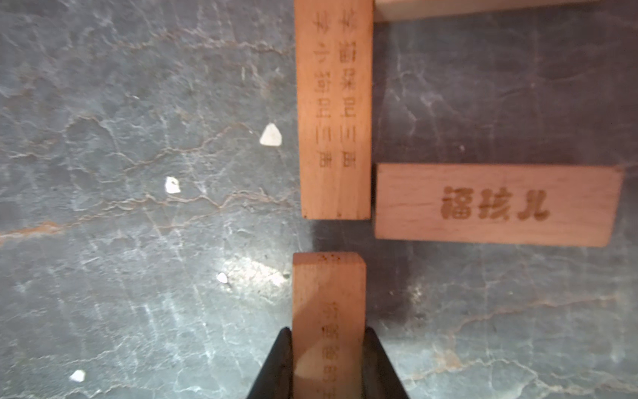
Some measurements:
Judging by depth only, is the engraved bar located at x=332, y=96 nearer to the viewer than the spot at x=277, y=243? Return JSON. -> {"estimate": true}
Judging by depth only, is the spot at x=443, y=244 nearer to the viewer than the spot at x=25, y=221? Return JSON. -> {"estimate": true}
Judging by depth only, is the spot at x=569, y=30 nearer to the viewer than the spot at x=49, y=85? Return JSON. -> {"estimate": true}
The spot at x=313, y=295 from the engraved bar located at x=332, y=96, distance (cm)? Return JSON. -> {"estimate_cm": 6.1}
Give me the range from the camera to the spot at x=313, y=295. Use cm. Return JSON. -> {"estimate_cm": 8.2}
The spot at x=394, y=74 — depth (cm)? Return JSON. -> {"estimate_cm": 9.3}
How far off is the spot at x=569, y=30 from the spot at x=443, y=244 (cm)? Return JSON. -> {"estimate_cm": 8.0}
